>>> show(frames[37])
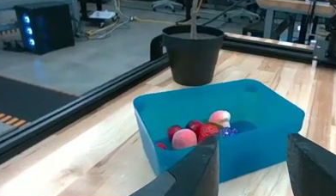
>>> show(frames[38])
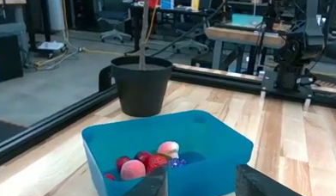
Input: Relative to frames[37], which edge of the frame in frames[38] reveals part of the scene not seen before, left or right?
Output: right
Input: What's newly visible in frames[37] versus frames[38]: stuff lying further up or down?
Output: down
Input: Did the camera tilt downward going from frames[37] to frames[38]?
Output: no
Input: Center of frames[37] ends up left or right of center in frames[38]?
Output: left
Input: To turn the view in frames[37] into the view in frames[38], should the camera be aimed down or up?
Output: up
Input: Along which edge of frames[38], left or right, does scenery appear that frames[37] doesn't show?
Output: right
